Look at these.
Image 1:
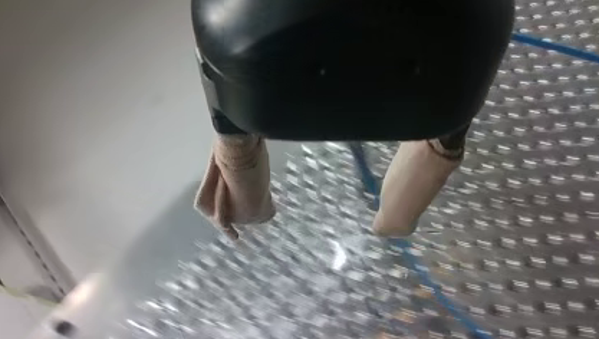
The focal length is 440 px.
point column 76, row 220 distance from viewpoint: 374 mm.
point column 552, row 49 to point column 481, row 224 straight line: 167 mm.
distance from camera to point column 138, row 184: 379 mm.
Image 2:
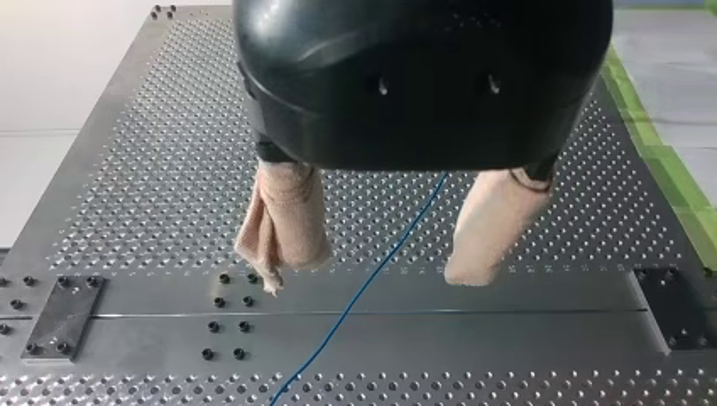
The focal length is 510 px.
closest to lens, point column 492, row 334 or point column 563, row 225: Point column 492, row 334.
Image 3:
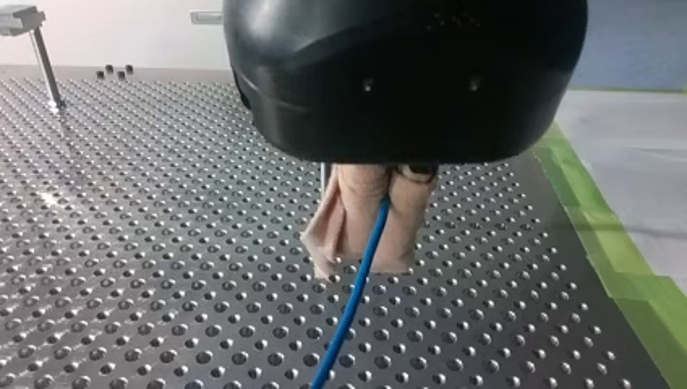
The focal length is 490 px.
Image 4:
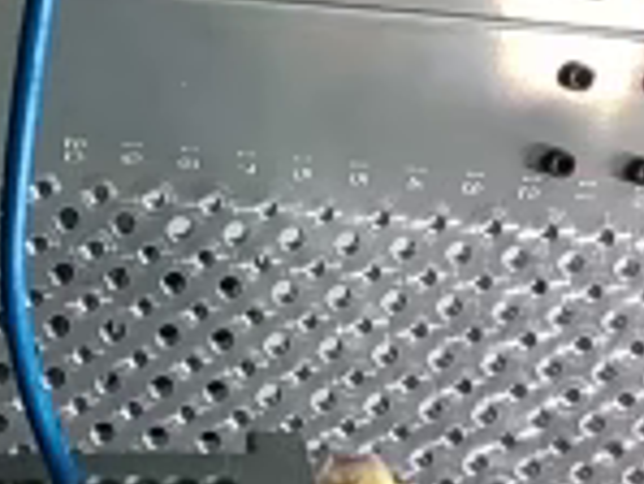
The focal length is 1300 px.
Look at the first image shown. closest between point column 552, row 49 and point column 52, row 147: Point column 552, row 49.
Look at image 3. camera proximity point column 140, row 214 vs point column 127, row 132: Point column 140, row 214.
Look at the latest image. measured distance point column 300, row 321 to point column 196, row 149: 76 mm.
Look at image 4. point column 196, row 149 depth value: 460 mm.
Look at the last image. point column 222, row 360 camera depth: 480 mm.
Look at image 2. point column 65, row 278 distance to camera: 570 mm.
